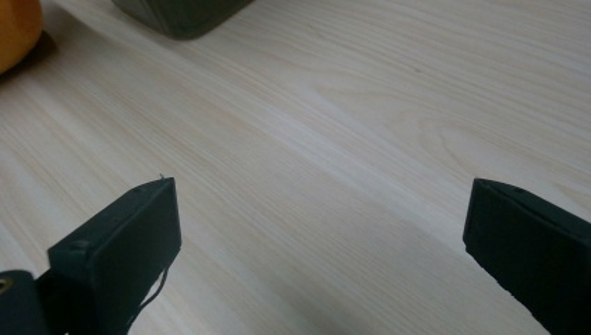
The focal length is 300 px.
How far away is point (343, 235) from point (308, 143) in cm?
6.5

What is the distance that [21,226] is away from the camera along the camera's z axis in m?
0.184

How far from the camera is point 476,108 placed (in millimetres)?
205

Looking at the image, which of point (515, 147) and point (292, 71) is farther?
point (292, 71)

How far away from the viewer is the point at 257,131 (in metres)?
0.208

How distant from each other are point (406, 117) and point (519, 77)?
3.64 inches

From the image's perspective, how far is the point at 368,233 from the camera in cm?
16.7

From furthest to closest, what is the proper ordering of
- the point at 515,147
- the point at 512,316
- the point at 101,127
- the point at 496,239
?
the point at 101,127
the point at 515,147
the point at 512,316
the point at 496,239

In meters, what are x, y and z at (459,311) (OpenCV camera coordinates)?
(0.079, 0.070, 0.145)

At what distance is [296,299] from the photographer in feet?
0.503

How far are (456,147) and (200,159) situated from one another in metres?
0.165

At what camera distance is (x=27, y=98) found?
0.242m

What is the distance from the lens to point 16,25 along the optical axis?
226 millimetres

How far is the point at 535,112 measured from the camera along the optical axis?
20.0 cm

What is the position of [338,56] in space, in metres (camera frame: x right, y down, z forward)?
(0.034, -0.088, 0.240)

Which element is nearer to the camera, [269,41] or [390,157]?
[390,157]

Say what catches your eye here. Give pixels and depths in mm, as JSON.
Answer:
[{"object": "toy", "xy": [17, 27], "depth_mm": 227}]

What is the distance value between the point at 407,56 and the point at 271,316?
206mm
